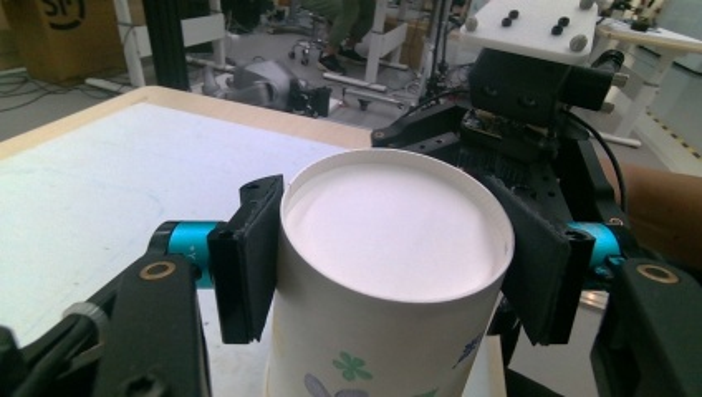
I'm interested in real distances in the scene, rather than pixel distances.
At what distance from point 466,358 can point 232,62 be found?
299.4cm

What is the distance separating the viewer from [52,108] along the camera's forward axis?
1.830 m

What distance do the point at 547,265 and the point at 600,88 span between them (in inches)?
4.70

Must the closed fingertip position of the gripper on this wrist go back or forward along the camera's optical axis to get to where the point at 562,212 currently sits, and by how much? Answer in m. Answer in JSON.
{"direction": "forward", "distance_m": 0.045}

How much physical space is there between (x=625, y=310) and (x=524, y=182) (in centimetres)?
12.4

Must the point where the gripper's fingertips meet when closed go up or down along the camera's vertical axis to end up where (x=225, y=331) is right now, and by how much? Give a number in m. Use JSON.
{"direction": "down", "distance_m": 0.022}

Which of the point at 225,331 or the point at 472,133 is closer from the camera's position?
the point at 225,331

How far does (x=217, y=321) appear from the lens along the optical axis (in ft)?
0.835

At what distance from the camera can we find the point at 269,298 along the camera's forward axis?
0.088 meters

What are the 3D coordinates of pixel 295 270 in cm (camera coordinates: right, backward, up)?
(-1.3, -8.1, -1.6)

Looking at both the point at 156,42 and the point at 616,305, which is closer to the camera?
the point at 616,305

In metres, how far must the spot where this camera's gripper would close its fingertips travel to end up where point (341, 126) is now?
0.481

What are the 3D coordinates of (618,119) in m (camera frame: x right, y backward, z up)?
(2.148, -2.867, 0.632)

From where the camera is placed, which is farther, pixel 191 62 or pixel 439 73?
pixel 191 62

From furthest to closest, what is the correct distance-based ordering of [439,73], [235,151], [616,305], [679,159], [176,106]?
[679,159], [439,73], [176,106], [235,151], [616,305]

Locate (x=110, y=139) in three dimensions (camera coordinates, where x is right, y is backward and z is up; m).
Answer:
(-0.297, -0.439, 0.072)

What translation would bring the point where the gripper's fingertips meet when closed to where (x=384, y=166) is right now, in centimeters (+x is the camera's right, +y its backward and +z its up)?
(0.1, -0.4, 1.8)

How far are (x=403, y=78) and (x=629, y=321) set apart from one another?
3.094 meters

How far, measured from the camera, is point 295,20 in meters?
3.668

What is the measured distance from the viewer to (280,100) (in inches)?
74.80

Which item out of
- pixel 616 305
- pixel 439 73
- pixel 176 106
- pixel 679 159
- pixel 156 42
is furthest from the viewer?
pixel 679 159

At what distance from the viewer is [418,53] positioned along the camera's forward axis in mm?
3175

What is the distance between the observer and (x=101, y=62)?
2.187 m

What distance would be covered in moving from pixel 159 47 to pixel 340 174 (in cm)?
136.4

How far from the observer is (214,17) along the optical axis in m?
2.362

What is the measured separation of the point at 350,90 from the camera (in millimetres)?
2464

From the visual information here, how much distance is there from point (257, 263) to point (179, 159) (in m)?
0.391
